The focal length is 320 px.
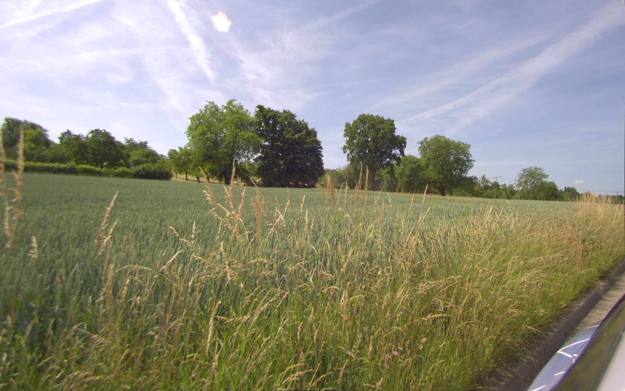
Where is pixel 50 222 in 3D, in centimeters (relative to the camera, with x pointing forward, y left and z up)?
(421, 335, -38)

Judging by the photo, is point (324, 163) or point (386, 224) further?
point (324, 163)

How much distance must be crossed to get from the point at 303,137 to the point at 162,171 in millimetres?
30204

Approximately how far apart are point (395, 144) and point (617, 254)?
239ft

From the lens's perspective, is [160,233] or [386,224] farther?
[386,224]

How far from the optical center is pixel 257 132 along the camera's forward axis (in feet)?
163

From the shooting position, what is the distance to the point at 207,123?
48.0 metres

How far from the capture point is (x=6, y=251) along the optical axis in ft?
9.31

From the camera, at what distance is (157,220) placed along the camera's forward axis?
478 centimetres

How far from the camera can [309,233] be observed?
4.78 m

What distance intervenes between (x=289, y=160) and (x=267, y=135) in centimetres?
514

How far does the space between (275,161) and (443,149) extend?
152 ft

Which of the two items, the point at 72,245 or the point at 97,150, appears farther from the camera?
the point at 97,150

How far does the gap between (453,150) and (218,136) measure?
178 feet

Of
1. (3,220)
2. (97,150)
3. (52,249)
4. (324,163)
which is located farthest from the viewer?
(97,150)

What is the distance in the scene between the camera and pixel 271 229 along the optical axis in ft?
15.7

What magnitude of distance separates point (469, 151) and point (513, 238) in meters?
81.8

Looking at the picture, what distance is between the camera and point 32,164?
5179cm

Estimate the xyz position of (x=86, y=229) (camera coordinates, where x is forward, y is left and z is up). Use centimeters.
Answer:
(414, 284, -46)

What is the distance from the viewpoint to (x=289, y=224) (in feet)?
17.1

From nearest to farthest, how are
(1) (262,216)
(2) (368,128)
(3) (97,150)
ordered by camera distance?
1. (1) (262,216)
2. (3) (97,150)
3. (2) (368,128)

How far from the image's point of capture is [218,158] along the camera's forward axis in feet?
152

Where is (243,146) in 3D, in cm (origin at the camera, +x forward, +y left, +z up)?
(4689, 940, 634)
